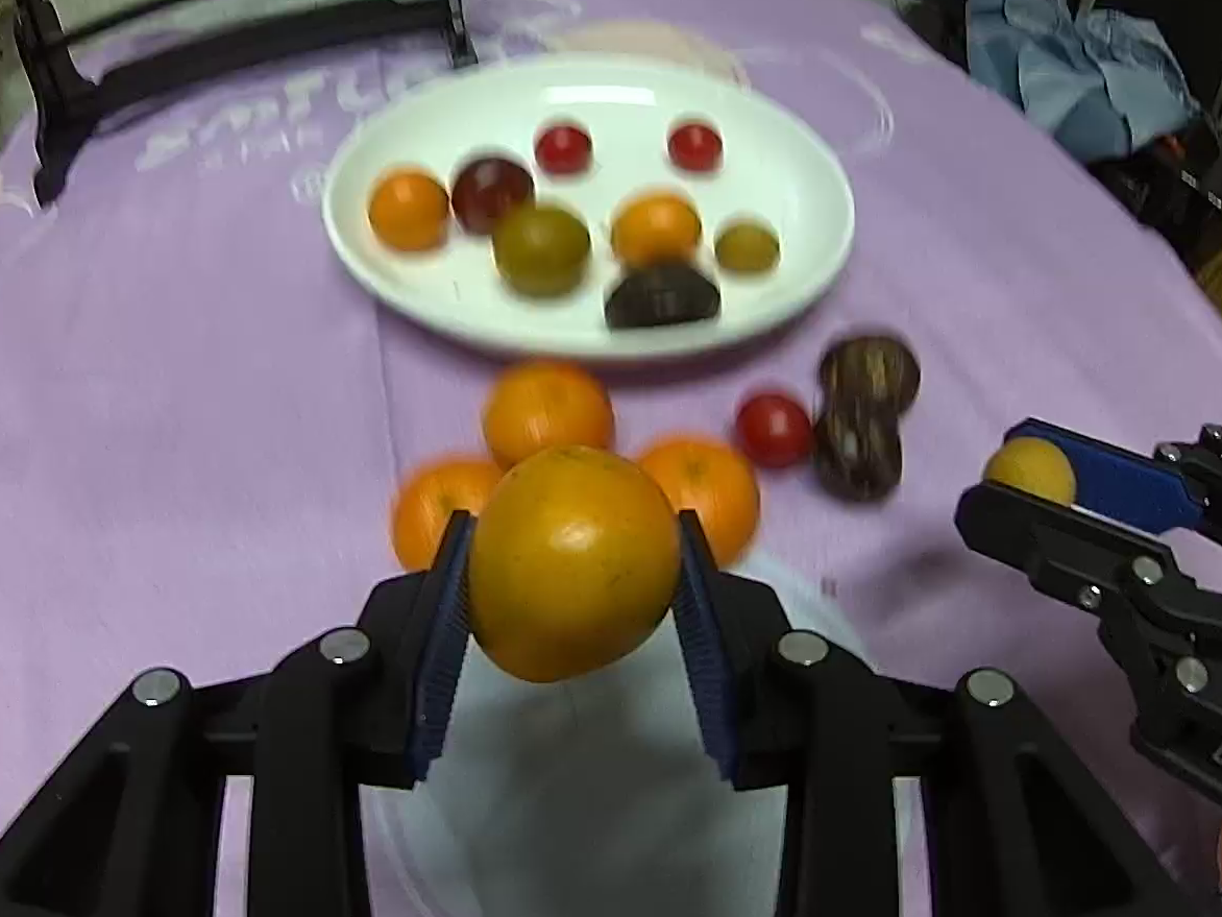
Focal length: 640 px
<question>Moving the orange near column 572, row 564 toward the red tomato near column 776, row 432: is that a move to the left or to the right in this view?</question>
<answer>Right.</answer>
<question>So to get the orange near column 572, row 564 to the red tomato near column 776, row 432, are we moving it closer to the camera or farther from the camera?</question>
<answer>Farther.</answer>
<question>Do you think the orange near column 572, row 564 is too wide for the gripper fingers if they open to 7 cm? True or false?</question>
<answer>False.</answer>
